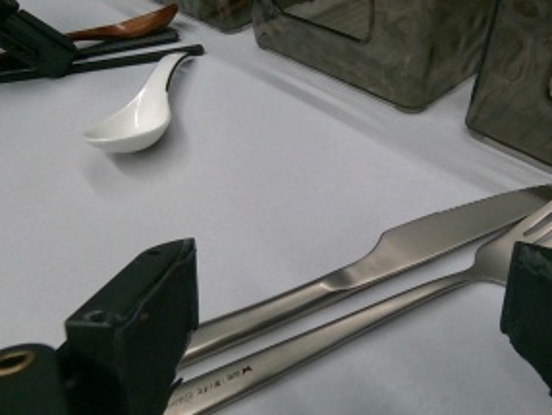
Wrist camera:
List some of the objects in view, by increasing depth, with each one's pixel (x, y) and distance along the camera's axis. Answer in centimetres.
- transparent gray plastic container: [408, 55]; 21.6 cm
- white spoon: [139, 124]; 24.0 cm

